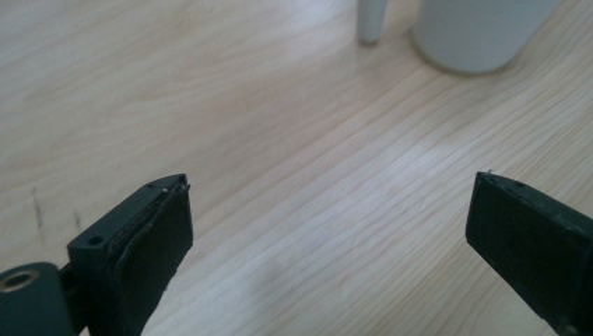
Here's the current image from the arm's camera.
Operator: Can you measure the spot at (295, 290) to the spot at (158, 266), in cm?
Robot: About 9.5 cm
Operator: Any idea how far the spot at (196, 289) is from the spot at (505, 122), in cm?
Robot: About 20.4 cm
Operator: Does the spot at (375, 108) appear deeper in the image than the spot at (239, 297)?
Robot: Yep
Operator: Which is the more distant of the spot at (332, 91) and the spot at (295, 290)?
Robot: The spot at (332, 91)
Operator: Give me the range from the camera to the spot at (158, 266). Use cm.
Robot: About 7.4 cm
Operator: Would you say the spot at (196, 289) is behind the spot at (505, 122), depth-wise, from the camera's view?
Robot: Nope
